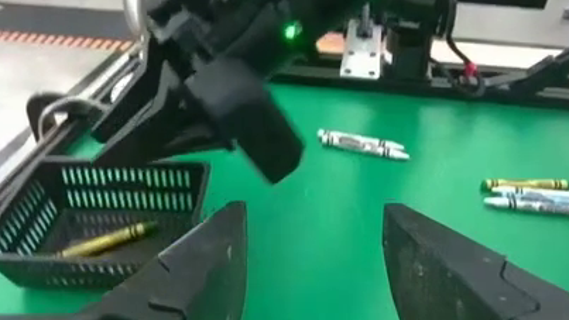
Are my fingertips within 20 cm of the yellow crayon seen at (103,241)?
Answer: No.
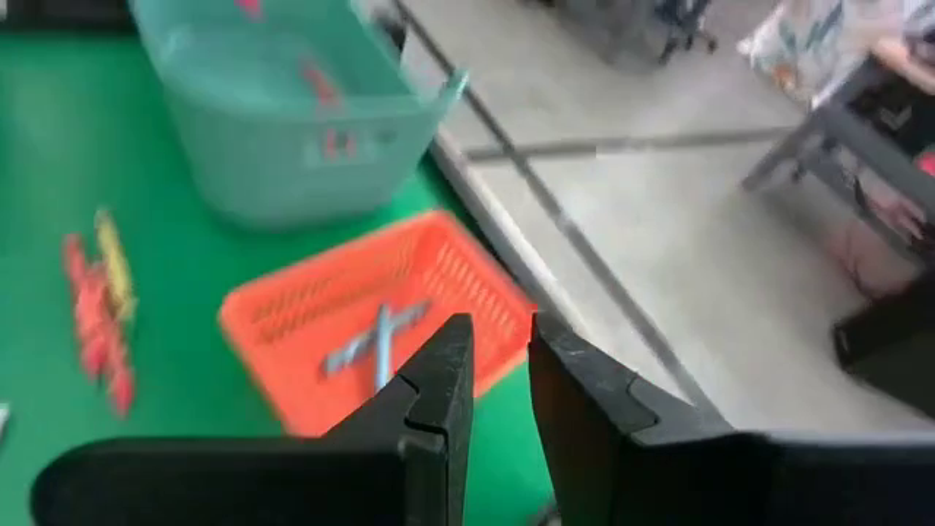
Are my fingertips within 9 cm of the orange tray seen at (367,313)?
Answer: No.
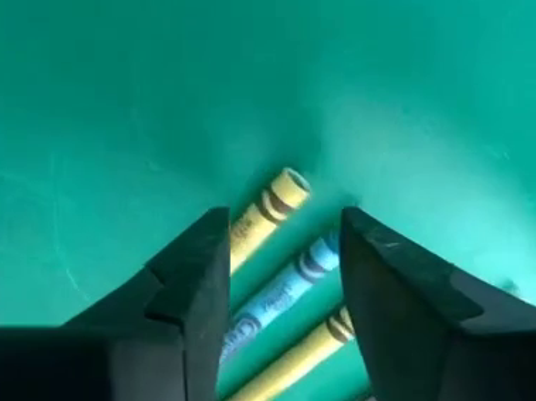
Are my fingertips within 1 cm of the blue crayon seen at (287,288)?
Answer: No.
